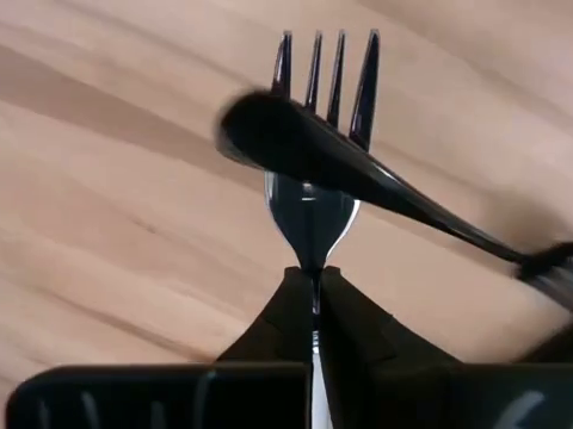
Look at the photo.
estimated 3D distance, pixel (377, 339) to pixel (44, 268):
8 in
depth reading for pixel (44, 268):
8 in
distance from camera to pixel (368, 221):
6 in
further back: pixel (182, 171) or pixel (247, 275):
pixel (247, 275)
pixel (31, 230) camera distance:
8 in
